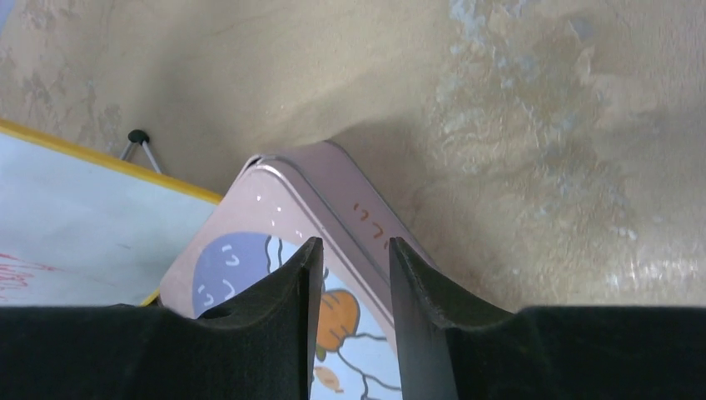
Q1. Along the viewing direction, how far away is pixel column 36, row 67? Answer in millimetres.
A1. About 448 millimetres

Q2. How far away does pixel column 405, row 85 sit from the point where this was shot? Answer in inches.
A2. About 8.0 inches

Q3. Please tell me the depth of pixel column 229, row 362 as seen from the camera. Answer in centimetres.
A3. About 5.0 centimetres

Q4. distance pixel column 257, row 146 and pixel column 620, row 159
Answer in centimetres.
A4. About 22.7 centimetres

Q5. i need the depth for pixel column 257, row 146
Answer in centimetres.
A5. About 27.5 centimetres

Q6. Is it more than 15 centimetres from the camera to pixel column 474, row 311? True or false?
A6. False

